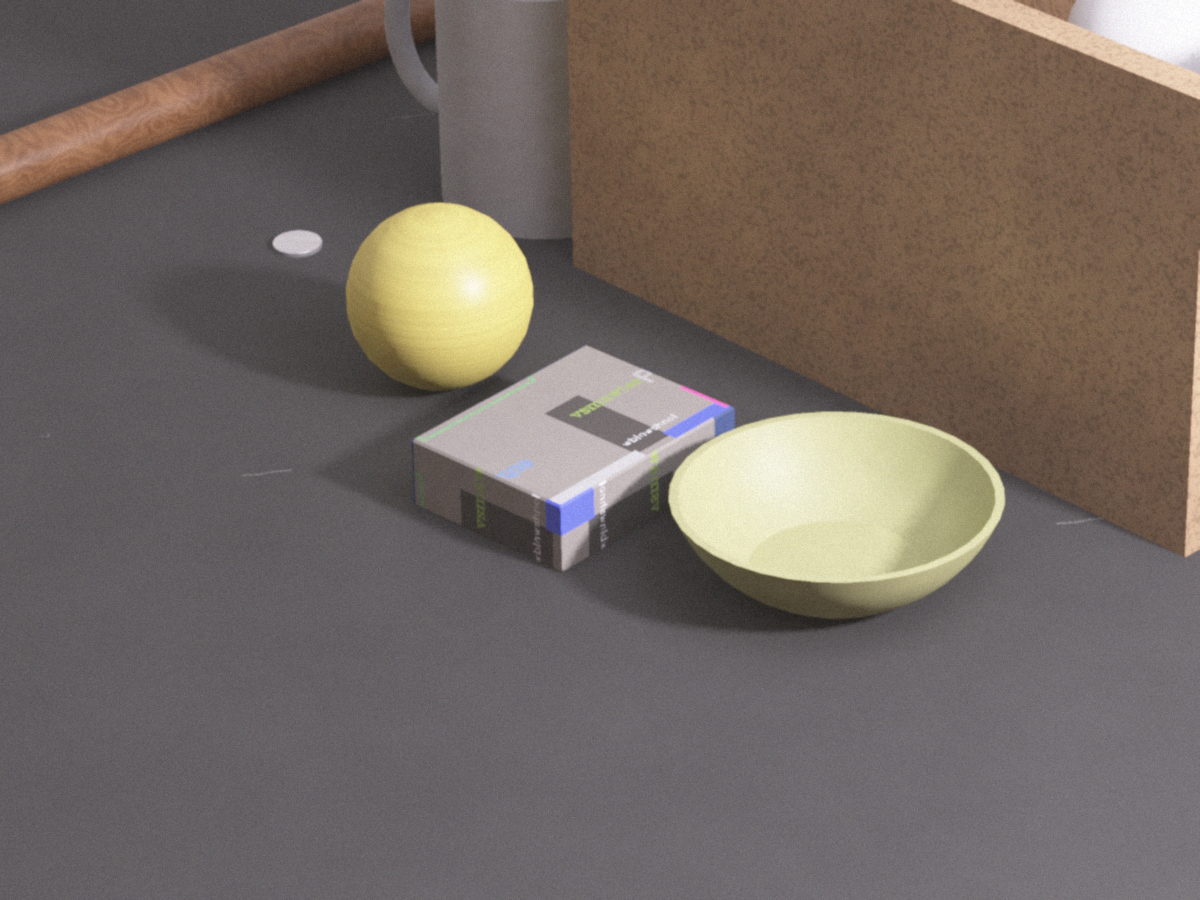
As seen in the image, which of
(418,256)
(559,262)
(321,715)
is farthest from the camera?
(559,262)

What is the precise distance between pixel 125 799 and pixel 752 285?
35.1cm

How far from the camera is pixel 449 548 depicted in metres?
1.665

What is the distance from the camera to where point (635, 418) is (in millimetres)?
1687

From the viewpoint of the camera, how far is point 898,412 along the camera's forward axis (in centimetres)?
173.4

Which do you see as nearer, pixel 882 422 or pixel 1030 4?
pixel 882 422

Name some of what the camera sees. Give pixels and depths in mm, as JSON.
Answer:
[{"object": "box", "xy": [565, 456], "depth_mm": 1665}, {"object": "bowl", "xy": [836, 510], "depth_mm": 1670}]

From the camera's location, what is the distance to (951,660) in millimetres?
1599

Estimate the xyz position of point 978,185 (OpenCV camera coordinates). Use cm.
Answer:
(12.8, -9.0, 166.0)

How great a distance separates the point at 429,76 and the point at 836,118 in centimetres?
26.1

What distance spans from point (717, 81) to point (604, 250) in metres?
0.108

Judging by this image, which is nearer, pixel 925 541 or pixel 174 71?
pixel 925 541

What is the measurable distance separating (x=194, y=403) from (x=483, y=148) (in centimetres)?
16.9

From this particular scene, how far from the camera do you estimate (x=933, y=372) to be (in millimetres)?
1712

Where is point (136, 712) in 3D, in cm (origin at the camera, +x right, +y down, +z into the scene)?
(-14.9, 8.5, 158.1)

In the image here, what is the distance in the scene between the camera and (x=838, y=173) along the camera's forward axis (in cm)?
171.1

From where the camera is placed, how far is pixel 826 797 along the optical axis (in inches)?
60.28

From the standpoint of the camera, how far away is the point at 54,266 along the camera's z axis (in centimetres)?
184.9
